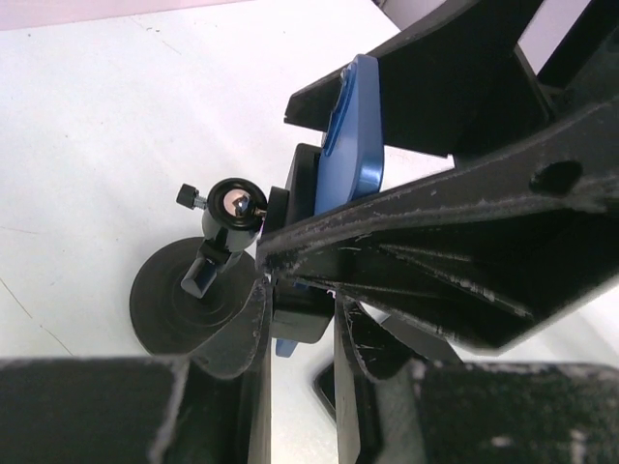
(1) Give me the depth of point (x=159, y=86).
Solution: 16.2 inches
(2) Depth reading at point (x=136, y=67)?
Solution: 16.2 inches
(3) Does point (x=588, y=97) fall at a range of less than 7.5 inches from the camera? Return a boolean.
Solution: true
(4) Which of the two, point (x=215, y=93) or point (x=561, y=91), is further from the camera?
Solution: point (x=215, y=93)
(5) Which is the far one, point (x=530, y=146) or point (x=229, y=123)?
Solution: point (x=229, y=123)
(6) What's the length of the vector from point (x=229, y=123) to point (x=136, y=67)?
Solution: 4.6 inches
